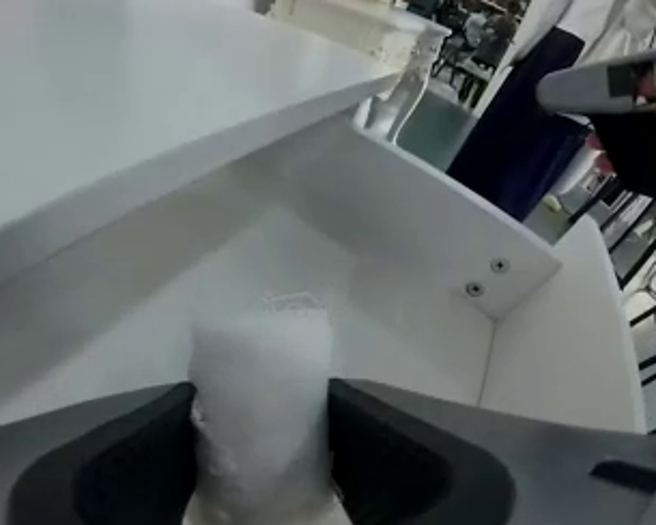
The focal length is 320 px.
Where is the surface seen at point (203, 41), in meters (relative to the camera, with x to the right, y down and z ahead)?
(-0.070, -0.132, 0.157)

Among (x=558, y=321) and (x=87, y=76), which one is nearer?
(x=87, y=76)

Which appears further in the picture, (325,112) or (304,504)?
(325,112)

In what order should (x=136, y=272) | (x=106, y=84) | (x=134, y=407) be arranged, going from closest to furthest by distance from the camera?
(x=134, y=407) < (x=106, y=84) < (x=136, y=272)

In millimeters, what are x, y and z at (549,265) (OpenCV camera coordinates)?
(177, 5, 245)

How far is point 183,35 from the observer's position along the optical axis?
15.8cm

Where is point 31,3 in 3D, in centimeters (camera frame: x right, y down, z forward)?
(-23.3, -21.1, 14.5)

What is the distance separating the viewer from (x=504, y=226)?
0.245 m

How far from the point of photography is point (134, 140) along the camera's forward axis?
7.9 cm

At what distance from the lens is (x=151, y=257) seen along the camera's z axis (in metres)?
0.200

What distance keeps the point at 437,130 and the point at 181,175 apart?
10.208 ft

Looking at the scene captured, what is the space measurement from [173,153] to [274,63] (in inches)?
4.46

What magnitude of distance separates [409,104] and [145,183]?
71.36 inches

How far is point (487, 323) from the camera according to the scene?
284 mm

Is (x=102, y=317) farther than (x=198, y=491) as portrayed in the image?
Yes

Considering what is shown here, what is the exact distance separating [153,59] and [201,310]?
148 millimetres

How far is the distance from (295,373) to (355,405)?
1.8 centimetres

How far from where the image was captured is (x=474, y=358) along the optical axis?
10.01 inches

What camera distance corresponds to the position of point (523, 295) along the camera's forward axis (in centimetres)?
26.7

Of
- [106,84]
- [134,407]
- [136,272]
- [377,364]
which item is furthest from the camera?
[377,364]

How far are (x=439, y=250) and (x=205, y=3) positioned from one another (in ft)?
1.070

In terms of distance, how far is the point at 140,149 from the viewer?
0.077 metres

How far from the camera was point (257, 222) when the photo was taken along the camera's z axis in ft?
0.845
